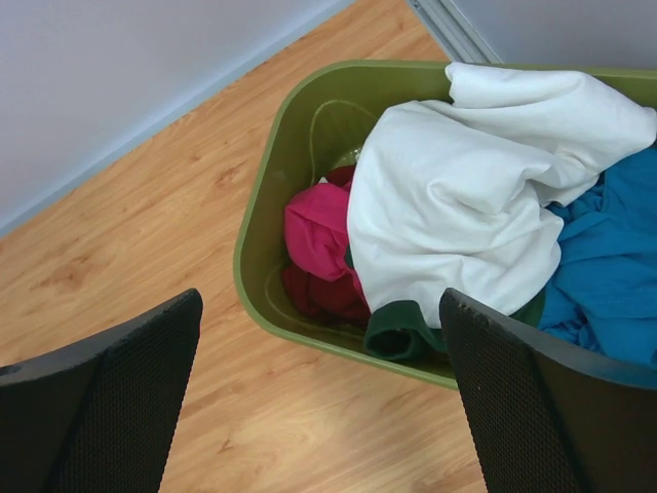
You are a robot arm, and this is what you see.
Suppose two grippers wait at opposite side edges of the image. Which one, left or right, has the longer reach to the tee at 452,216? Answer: left
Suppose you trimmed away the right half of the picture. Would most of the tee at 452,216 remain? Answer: no
